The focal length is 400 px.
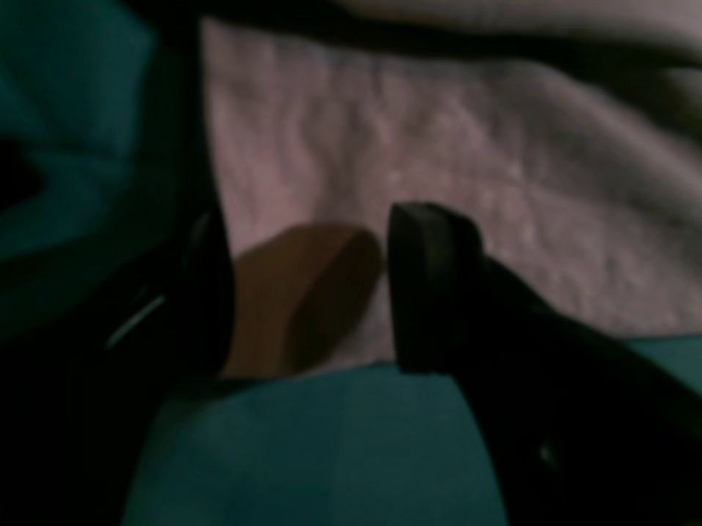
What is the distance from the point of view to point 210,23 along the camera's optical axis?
101 mm

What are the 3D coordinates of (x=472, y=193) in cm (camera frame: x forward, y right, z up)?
(12.3, 3.6, 2.1)

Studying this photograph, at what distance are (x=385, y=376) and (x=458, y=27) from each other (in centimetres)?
10.6

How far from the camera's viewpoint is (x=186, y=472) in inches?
4.11

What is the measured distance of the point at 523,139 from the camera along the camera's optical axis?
12.7 cm

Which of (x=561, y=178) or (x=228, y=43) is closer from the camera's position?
(x=228, y=43)

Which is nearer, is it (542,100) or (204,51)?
(204,51)

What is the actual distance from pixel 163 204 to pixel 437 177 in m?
0.076

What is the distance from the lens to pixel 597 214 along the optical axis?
0.448 ft

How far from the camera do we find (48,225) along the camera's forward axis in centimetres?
8.8

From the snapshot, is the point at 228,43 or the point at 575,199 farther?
the point at 575,199

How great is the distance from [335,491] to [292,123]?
10.7cm

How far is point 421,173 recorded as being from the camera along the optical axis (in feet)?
0.384

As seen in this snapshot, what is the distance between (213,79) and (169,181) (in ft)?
0.092

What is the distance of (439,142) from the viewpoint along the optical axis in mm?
119

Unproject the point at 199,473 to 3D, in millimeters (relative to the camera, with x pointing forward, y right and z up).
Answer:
(106, -42, -58)

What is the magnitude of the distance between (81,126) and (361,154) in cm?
7.0

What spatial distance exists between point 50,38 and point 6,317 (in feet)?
0.219

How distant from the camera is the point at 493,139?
0.408ft

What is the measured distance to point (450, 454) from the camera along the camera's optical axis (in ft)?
0.429

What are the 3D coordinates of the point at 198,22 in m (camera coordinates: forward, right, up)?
(0.100, -0.040, 0.062)
